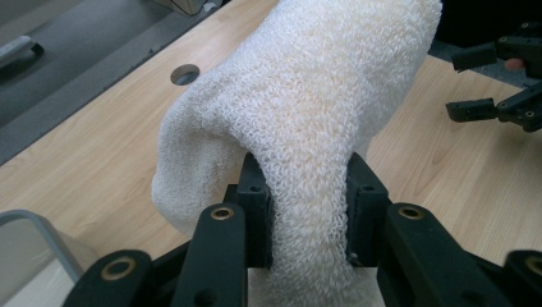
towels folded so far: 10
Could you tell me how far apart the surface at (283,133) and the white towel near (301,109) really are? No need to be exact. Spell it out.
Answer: ten millimetres
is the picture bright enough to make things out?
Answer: yes, it's well lit
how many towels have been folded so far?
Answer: 10 towels
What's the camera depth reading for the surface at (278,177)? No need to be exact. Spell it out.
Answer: eighty-two millimetres
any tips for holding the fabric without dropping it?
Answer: pinch a thick fold firmly
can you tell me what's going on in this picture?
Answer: a black gripper is pinching a fluffy white towel above a light wooden table, with another black gripper partly visible on the right.
